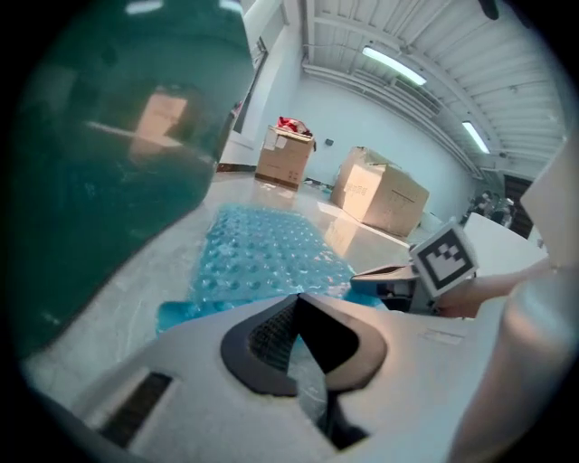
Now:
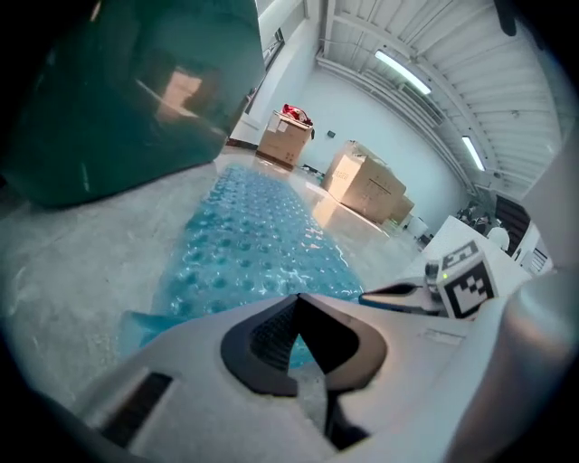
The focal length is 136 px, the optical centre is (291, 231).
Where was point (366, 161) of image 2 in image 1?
[387, 170]
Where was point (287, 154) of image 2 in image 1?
[290, 172]
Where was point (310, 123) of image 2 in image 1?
[310, 134]
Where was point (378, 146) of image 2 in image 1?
[379, 147]
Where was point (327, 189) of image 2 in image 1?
[340, 206]
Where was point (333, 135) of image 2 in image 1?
[331, 142]
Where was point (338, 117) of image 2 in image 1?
[335, 122]
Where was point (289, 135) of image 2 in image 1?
[289, 151]
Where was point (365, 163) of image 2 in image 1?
[385, 173]
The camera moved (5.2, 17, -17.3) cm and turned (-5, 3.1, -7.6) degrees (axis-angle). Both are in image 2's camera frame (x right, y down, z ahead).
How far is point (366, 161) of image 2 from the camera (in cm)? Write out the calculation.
In image 1: (387, 170)
Lens distortion: too large to triangulate
Estimated depth ≈ 92.9 cm
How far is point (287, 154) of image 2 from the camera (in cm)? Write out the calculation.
In image 1: (290, 172)
Lens distortion: too large to triangulate
Estimated depth ≈ 138.1 cm
